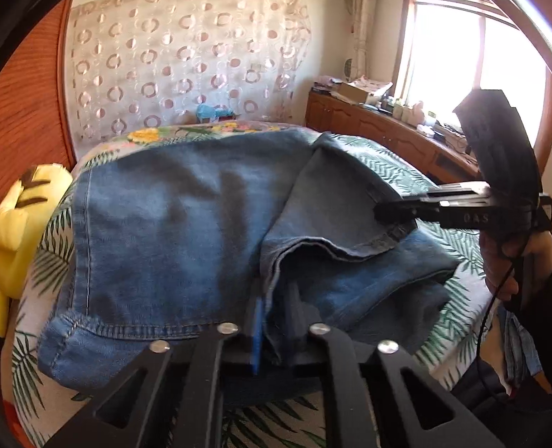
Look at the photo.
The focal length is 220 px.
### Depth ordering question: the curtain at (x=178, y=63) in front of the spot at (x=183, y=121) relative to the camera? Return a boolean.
true

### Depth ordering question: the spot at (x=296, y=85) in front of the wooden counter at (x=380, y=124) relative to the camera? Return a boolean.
false

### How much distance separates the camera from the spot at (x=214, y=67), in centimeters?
148.0 cm

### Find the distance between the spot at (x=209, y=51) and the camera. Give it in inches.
53.6 in

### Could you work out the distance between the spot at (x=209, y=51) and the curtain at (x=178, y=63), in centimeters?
27.0 cm

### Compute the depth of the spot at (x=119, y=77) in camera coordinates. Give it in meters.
1.145 m

